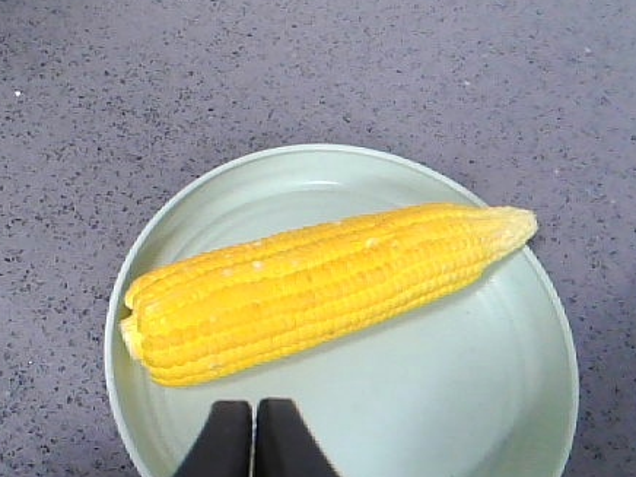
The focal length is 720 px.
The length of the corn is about 7.0 in.
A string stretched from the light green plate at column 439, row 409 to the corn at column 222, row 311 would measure 4.1 in.
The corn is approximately 1.8 in in width.
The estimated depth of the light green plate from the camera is 11.9 in.
